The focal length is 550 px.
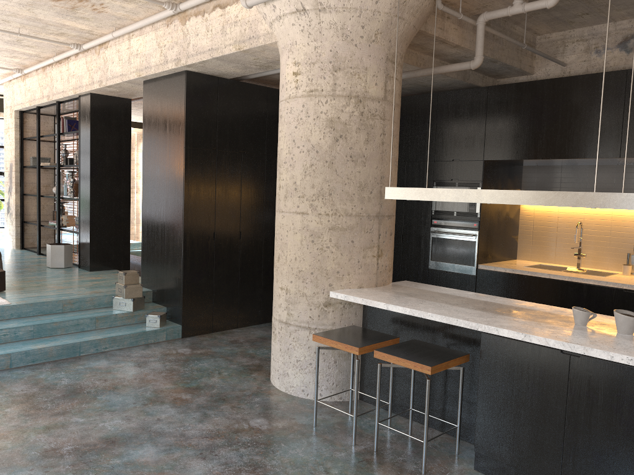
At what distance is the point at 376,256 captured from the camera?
15.1ft

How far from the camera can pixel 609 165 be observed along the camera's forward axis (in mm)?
6345

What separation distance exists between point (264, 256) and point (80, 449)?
148 inches

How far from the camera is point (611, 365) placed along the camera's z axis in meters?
2.89

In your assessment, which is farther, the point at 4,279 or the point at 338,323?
the point at 4,279

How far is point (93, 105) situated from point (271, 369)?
5037 mm

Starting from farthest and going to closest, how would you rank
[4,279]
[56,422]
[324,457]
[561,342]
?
[4,279] > [56,422] > [324,457] > [561,342]

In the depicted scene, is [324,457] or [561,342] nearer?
[561,342]

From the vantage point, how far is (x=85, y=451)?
3.56 meters

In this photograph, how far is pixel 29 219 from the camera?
10384 millimetres

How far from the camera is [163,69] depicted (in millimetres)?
6132

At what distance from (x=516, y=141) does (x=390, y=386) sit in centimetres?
342

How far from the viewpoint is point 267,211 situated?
23.0ft

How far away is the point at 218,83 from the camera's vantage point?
20.8 feet

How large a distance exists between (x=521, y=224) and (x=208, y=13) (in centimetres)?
457

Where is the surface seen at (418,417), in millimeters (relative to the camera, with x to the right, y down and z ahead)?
(774, 1380, 4200)

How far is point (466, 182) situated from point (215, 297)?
3.30 meters

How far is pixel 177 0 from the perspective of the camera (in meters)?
5.68

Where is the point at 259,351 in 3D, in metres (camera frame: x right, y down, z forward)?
(-0.62, 1.23, 5.90)

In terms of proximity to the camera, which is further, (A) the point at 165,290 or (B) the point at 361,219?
(A) the point at 165,290

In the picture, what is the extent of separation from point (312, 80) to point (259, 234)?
9.55 ft

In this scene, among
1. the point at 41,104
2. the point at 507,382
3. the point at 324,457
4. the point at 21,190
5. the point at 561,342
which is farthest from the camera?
the point at 21,190

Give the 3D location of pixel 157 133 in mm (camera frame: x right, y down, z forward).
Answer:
(-1900, -1243, 6543)
